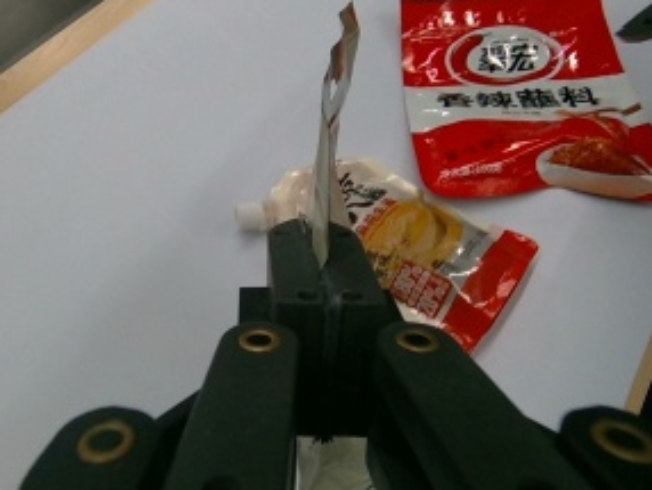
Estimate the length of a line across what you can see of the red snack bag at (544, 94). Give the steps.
Physical size: about 15.4 cm
Endpoints: (407, 103), (630, 89)
Apparent size = sqrt((630 - 407)^2 + (103 - 89)^2) = 223 px
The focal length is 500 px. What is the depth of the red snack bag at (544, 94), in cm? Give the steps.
Depth = focal length * physical size / apparent size = 500 * 15.4 / 223 = 34.5 cm
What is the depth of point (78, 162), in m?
0.395
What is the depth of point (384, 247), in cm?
29.3
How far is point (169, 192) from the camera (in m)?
0.365
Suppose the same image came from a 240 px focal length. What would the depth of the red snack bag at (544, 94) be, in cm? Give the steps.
Depth = focal length * physical size / apparent size = 240 * 15.4 / 223 = 16.6 cm
